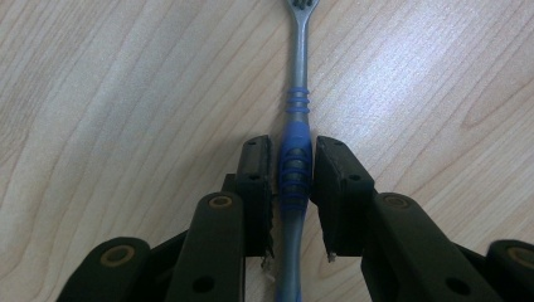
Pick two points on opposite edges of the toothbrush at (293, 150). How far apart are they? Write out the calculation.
Physical size ≈ 1.0 cm
Endpoints: (281, 150), (312, 151)
Size in the image = √((312 - 281)² + (151 - 150)²) = 31 px
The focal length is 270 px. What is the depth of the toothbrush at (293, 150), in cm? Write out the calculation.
Distance = focal length × physical size / size in the image = 270 × 1.0 / 31 = 8.7 cm
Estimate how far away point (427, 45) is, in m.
0.10
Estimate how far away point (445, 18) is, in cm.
10.1
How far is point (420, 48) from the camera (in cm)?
10.3
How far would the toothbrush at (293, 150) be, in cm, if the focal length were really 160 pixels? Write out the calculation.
Distance = focal length × physical size / size in the image = 160 × 1.0 / 31 = 5.2 cm
